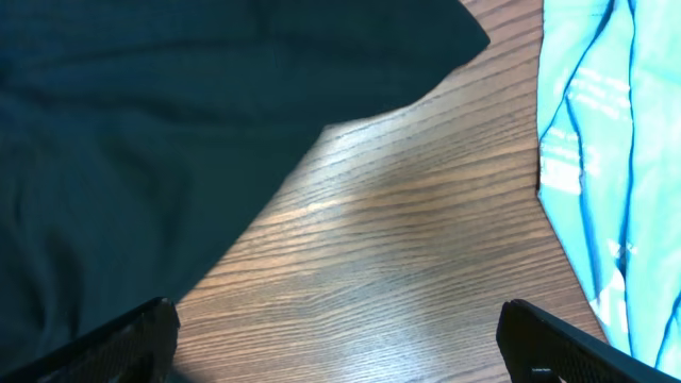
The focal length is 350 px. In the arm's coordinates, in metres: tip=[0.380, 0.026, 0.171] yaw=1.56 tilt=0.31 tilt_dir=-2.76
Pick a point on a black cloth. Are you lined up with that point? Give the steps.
Black cloth: at (173, 96)
Going straight down, the gripper lands at: (366, 203)
Error right in the image ≈ -0.159 m
Error up in the image ≈ 0.083 m
Image right, in the arm's axes = (cos(yaw), sin(yaw)) = (cos(1.56), sin(1.56)) = (0.011, 1.000)
Image up, in the arm's axes = (-sin(yaw), cos(yaw)) = (-1.000, 0.011)
Move = error right × image right + error up × image up = -0.159 × (0.011, 1.000) + 0.083 × (-1.000, 0.011) = (-0.085, -0.158) m
Target = tip + move = (0.380, 0.026) + (-0.085, -0.158) = (0.295, -0.132) m
Distance to move = √((-0.085)² + (-0.158)²) = 0.179 m
Lined up (within 0.02 m)? 0.179 ≥ 0.02, so no
